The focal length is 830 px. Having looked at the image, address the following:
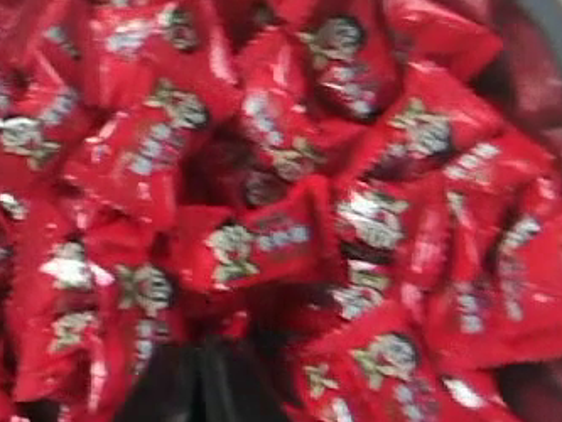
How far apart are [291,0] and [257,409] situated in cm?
13.4

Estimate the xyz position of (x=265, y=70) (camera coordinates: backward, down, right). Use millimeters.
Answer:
(-213, -36, -4)

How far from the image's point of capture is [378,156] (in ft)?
0.70

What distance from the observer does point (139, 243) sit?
0.690 ft

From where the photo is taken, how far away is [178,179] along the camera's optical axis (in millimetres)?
208

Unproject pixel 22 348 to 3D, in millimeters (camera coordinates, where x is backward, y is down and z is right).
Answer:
(-225, 38, -71)

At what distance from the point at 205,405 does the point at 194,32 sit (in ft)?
0.46

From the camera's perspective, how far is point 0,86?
22.5cm

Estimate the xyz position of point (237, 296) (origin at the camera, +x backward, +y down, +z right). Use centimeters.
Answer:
(-21.2, 2.2, -1.1)

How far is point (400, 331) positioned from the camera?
213mm

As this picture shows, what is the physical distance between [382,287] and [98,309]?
7.4 centimetres

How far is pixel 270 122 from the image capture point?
21.3cm

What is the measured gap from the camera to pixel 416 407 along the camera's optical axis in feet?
0.69

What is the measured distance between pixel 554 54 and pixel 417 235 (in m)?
0.05

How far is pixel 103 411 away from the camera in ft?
0.69

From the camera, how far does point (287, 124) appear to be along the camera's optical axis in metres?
0.21

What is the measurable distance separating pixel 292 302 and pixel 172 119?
0.189ft

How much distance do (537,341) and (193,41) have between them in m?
0.11
